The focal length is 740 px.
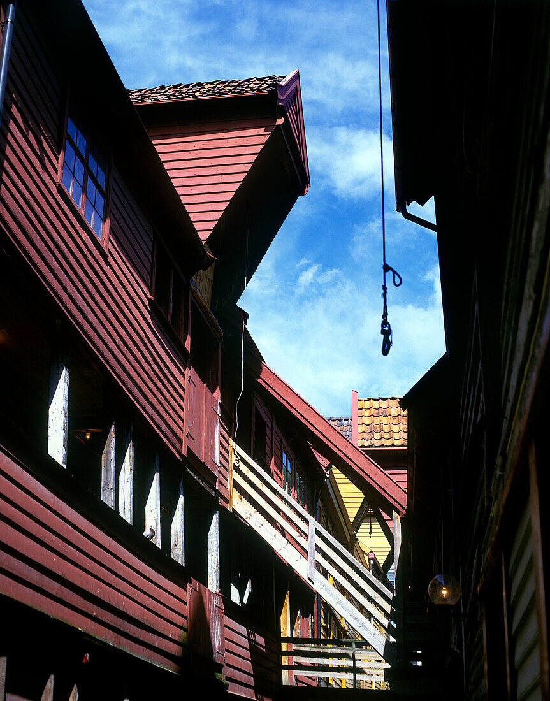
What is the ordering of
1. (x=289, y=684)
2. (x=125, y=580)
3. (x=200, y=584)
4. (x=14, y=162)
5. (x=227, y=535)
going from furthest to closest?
(x=289, y=684) > (x=227, y=535) > (x=200, y=584) > (x=125, y=580) > (x=14, y=162)

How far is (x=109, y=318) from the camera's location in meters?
7.99

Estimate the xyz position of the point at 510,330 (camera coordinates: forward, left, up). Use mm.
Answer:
(3717, -1181, 101)

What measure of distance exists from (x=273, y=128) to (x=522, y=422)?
37.1 ft

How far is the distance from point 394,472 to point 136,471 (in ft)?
45.0

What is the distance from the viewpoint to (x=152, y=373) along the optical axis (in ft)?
30.5

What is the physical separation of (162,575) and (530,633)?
6.21 metres

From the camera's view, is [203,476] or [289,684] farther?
[289,684]

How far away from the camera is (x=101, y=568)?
22.6ft

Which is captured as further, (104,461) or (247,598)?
(247,598)

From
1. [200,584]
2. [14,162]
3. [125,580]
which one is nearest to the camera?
[14,162]

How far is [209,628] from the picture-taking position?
10.2 meters

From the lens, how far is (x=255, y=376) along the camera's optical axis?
45.8 ft

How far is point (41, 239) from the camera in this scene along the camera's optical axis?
6.37 metres

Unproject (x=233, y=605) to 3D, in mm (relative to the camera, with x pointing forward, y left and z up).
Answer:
(11711, 654, -4019)

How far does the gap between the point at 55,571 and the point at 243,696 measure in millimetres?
6978

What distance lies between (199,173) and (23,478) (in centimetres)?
864

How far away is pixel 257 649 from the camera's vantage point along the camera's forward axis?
1295 centimetres

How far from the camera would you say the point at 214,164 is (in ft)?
43.1

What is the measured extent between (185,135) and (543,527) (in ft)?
40.2

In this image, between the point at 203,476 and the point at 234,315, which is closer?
the point at 203,476

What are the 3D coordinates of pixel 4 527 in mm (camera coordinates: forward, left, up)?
(5125, 1867, -1226)

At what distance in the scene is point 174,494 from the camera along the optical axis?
9.93m
